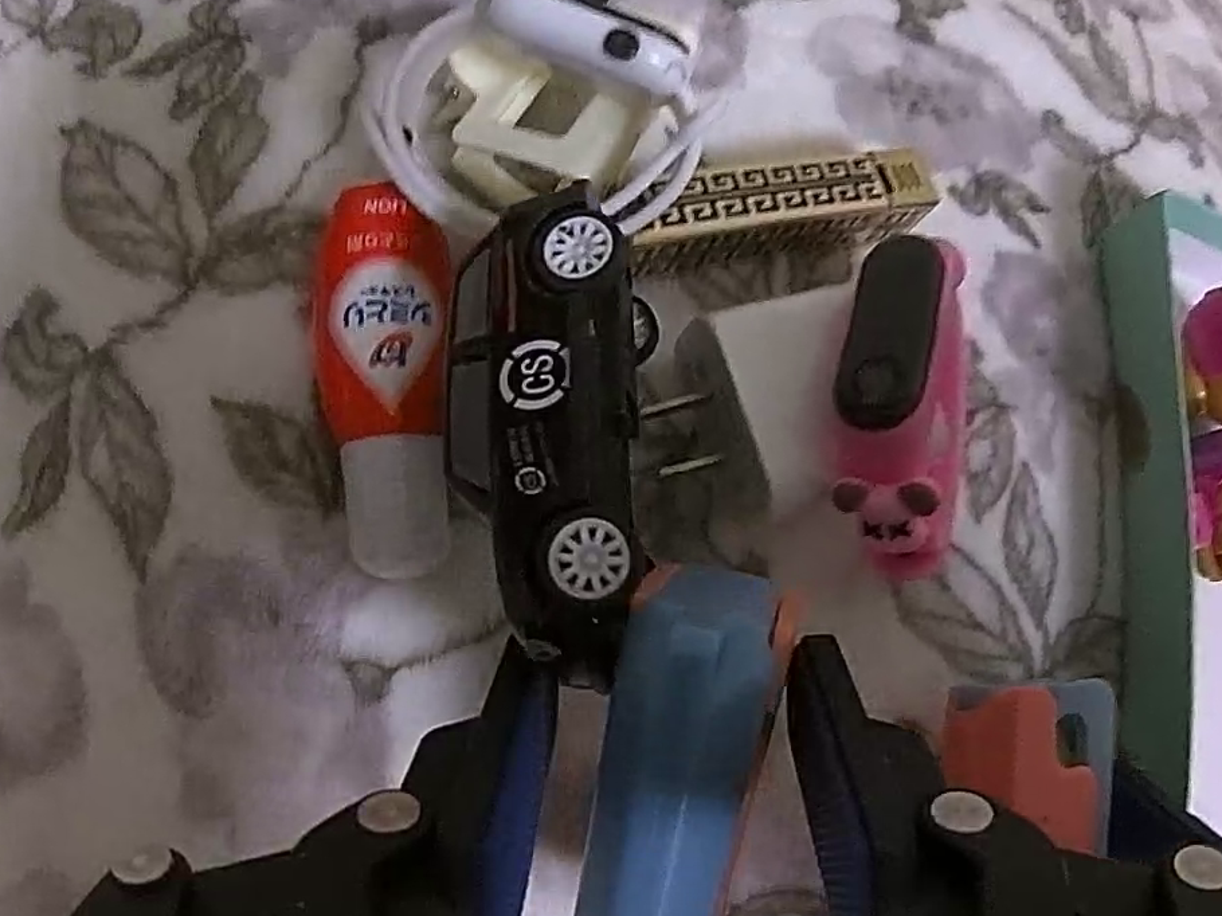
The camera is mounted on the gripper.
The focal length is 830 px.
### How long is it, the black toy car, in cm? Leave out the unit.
6.5

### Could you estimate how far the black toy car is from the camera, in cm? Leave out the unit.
11.0

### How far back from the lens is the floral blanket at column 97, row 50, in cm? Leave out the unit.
15.7

